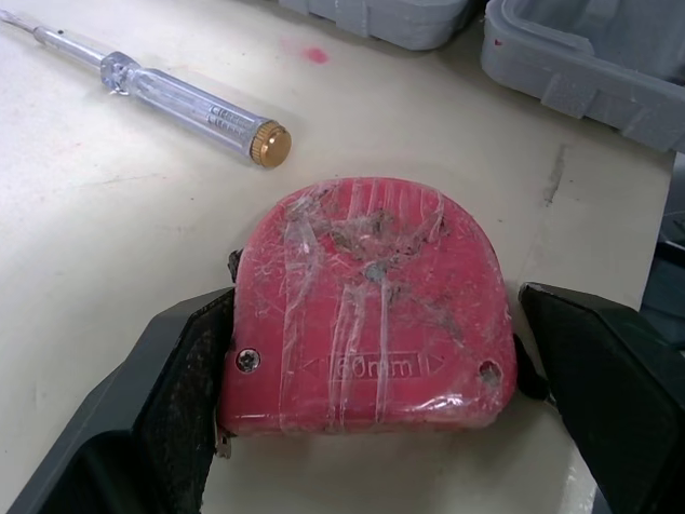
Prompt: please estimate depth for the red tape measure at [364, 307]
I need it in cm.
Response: ~8.1 centimetres

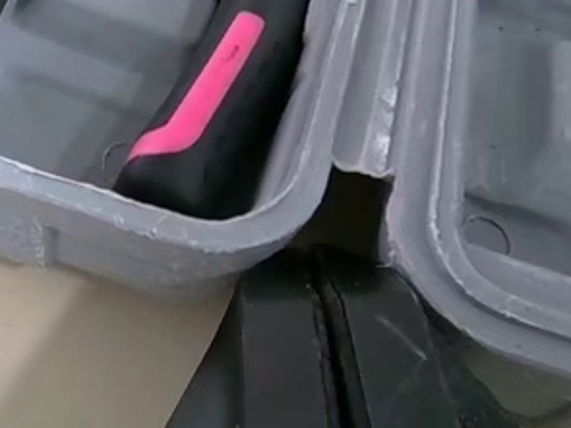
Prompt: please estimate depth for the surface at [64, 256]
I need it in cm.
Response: ~9.0 centimetres

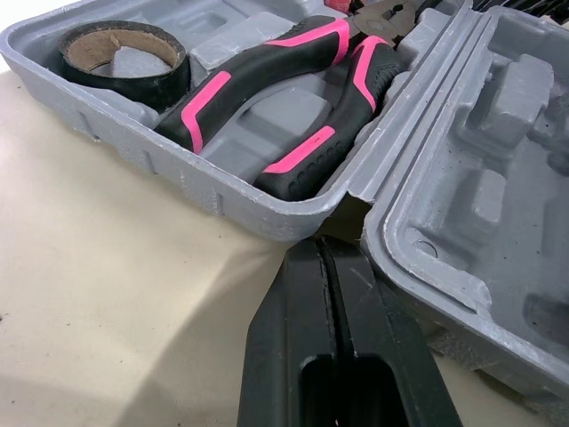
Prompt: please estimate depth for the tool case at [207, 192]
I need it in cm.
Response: ~9.0 centimetres

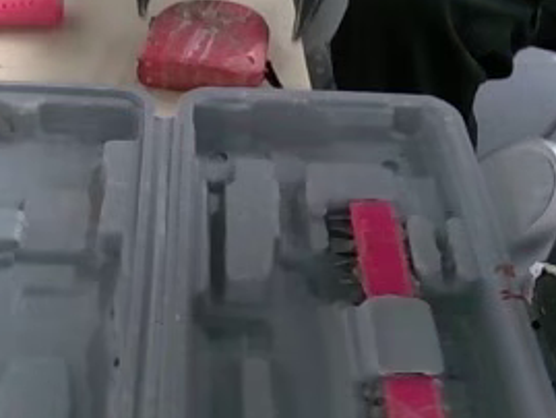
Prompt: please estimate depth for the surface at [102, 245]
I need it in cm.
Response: ~28.1 centimetres

